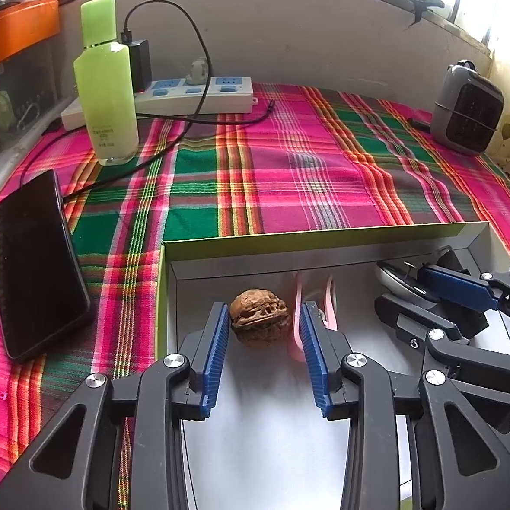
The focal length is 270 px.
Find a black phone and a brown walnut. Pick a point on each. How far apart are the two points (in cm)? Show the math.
Black phone: at (37, 264), depth: about 13.0 cm
Brown walnut: at (259, 322), depth: about 11.4 cm
Offset in the image plane: about 15.1 cm
Depth offset = 13.0 - 11.4 = 1.6 cm
Distance = sqrt(offset in the image plane^2 + depth offset^2) = sqrt(15.1^2 + 1.6^2) = 15.2 cm
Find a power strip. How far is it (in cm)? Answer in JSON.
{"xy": [186, 95], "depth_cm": 26.3}
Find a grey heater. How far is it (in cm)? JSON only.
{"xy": [467, 113], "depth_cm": 26.3}
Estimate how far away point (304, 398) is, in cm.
11.4
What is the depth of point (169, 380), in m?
0.068
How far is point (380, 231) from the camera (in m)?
0.143
